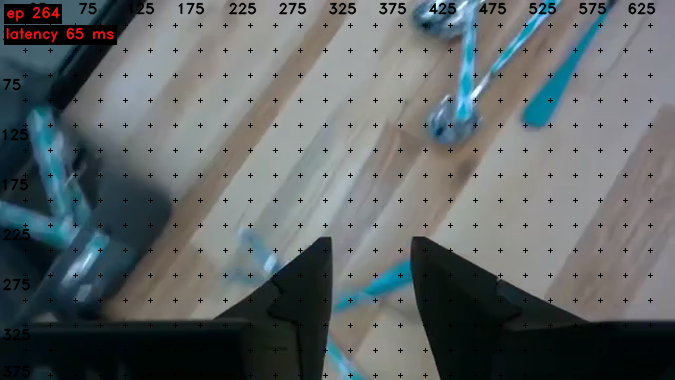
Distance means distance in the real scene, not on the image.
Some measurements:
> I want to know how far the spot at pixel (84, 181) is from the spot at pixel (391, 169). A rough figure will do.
About 0.27m
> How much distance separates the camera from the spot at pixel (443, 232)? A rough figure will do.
About 0.26m
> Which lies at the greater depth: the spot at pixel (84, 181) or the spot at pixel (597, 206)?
The spot at pixel (84, 181)
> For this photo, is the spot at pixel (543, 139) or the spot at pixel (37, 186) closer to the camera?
The spot at pixel (543, 139)
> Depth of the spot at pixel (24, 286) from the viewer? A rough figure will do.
About 0.30m
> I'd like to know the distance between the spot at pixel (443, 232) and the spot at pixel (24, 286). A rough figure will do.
About 0.36m
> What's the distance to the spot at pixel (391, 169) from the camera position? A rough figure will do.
About 0.28m
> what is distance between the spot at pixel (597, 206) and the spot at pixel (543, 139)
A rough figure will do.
About 0.06m
